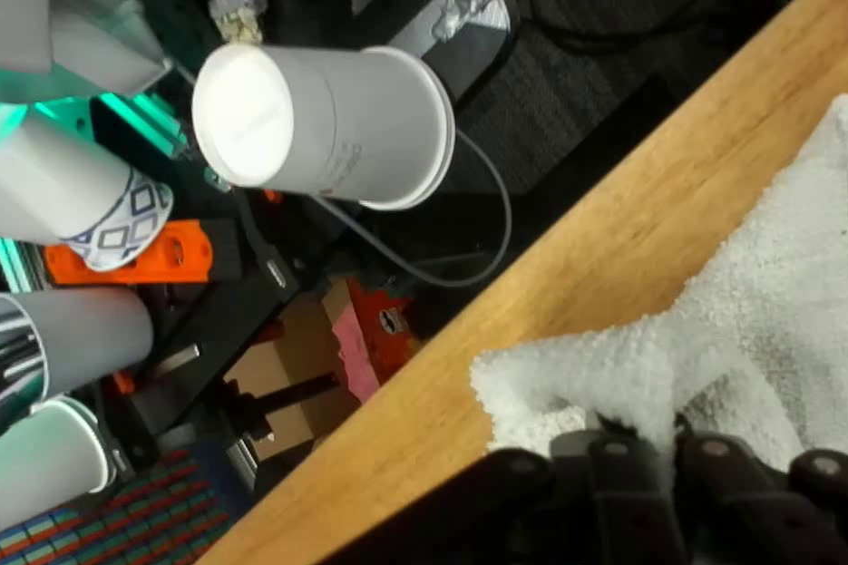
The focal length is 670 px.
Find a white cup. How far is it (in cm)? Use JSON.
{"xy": [323, 110], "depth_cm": 29.5}
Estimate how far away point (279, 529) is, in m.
0.314
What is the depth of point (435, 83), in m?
0.363
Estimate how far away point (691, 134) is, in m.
0.198
